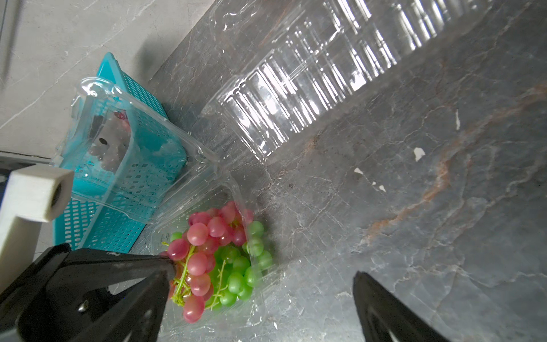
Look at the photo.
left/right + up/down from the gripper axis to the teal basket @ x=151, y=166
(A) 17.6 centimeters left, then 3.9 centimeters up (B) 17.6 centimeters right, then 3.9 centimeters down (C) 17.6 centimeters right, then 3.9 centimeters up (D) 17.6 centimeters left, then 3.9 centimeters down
D
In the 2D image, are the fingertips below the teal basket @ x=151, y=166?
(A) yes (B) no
A
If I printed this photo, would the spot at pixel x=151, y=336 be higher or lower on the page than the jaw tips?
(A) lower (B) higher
A
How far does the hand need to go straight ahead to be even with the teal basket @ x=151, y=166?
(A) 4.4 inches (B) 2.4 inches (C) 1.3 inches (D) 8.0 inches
D
